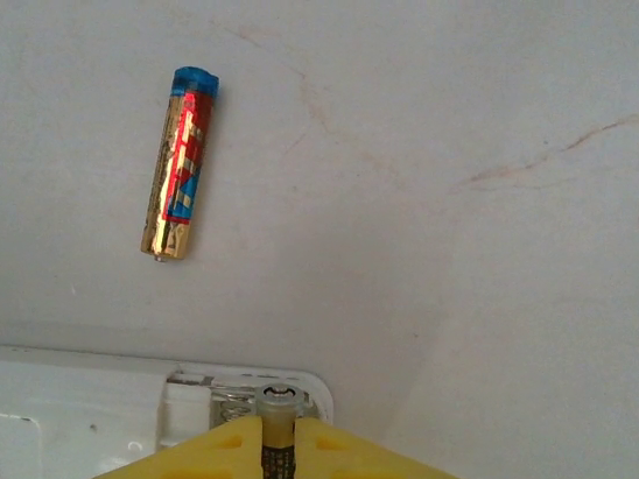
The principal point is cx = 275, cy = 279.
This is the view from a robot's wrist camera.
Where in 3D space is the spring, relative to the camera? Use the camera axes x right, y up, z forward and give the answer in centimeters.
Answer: (-0.8, -2.5, 9.4)
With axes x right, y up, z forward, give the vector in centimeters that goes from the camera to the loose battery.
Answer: (-2.0, 2.6, 9.9)
